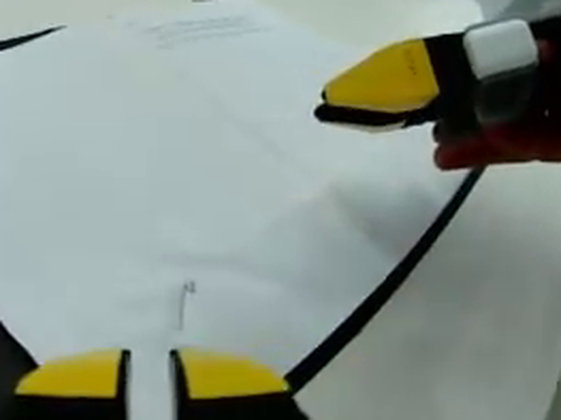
How much distance separates the camera from the point at <374, 299>? Give it in mm.

240 millimeters

So how far is the point at <1, 293> from the point at <276, 11>? Give it in mm.

385 millimeters

Between the point at <22, 192> and the point at <33, 99>, how far is it? Give it in mm.

82 millimeters

Is the point at <195, 229> set back farther from the camera than the point at <523, 186>?

No

Is the point at <33, 99> nearer to the camera than the point at <22, 192>, or the other way round?

The point at <22, 192>

Which would the camera see as farther away: the point at <1, 293> or the point at <276, 11>?

The point at <276, 11>

